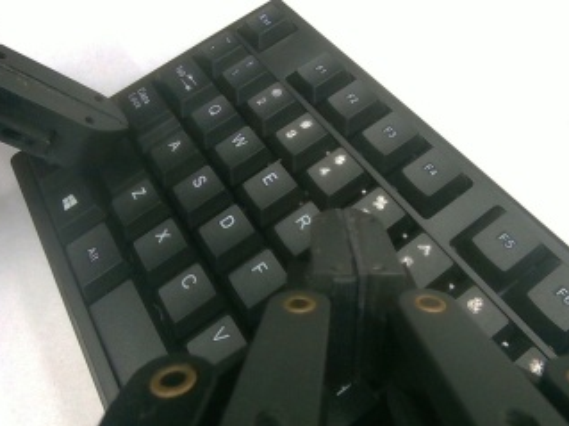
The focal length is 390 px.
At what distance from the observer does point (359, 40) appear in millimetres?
176

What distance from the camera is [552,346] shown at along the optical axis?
0.299 feet

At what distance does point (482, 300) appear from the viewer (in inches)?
3.77

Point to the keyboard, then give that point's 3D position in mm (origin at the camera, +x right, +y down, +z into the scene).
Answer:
(428,177), at (43, -11, 113)

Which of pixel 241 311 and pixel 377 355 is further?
pixel 241 311

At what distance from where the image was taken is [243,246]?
4.59 inches

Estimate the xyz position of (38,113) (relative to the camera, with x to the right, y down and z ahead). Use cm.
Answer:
(-7.6, -3.1, 12.4)

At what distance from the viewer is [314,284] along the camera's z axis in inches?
2.90

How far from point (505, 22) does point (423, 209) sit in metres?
0.117

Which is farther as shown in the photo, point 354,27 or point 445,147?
point 354,27

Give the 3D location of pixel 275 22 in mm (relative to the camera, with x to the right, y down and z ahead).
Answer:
(-3, -78, 158)

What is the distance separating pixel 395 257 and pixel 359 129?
0.065m

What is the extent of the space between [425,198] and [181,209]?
3.00 inches

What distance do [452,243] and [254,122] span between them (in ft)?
0.255

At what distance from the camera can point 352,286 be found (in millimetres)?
73

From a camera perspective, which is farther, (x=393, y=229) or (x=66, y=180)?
(x=66, y=180)

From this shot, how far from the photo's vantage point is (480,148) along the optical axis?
141 millimetres

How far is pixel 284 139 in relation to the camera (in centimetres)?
12.9
